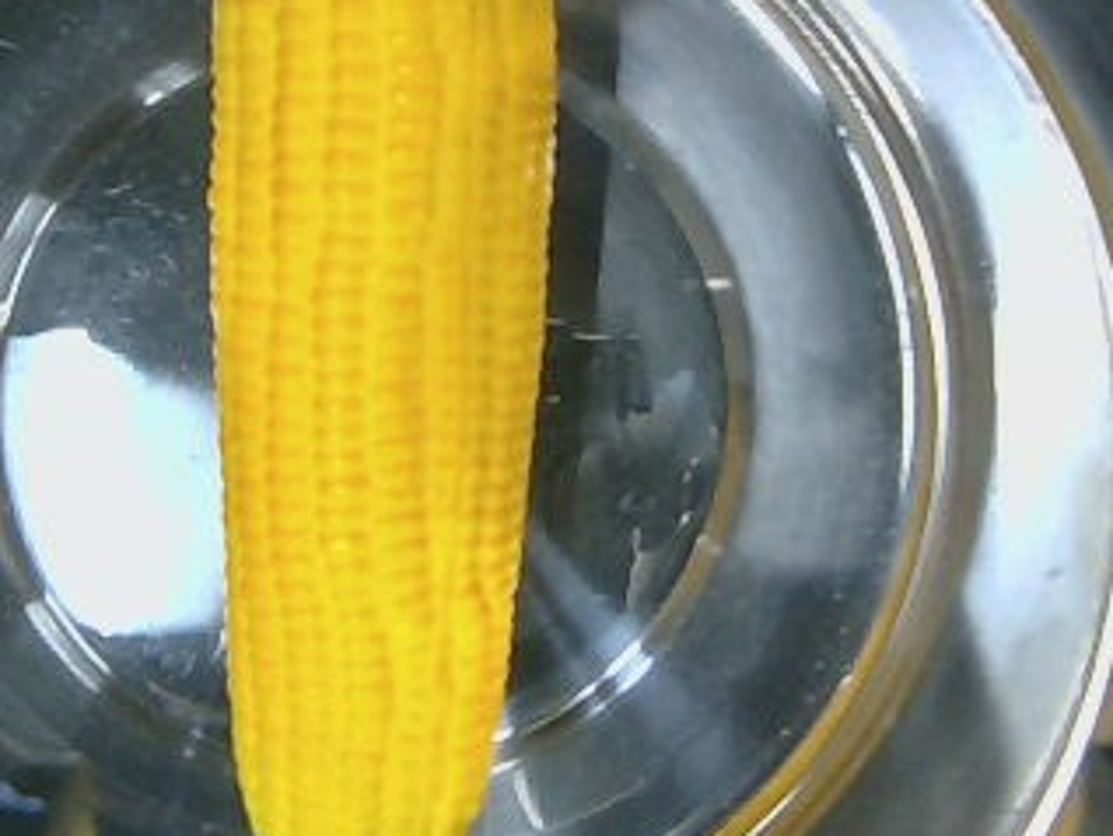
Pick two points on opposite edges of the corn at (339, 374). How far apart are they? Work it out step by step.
Actual size ≈ 4.6 cm
Opposite edges: (214, 372), (540, 379)
Apparent size = √((540 - 214)² + (379 - 372)²) = 326 px
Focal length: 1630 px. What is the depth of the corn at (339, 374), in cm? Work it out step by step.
Depth = focal length · actual size / apparent size = 1630 · 4.6 / 326 = 23.0 cm
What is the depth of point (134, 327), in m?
0.279
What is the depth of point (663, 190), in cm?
28.2
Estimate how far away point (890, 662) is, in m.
0.254
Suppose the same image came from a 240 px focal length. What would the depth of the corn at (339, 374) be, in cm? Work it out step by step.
Depth = focal length · actual size / apparent size = 240 · 4.6 / 326 = 3.4 cm
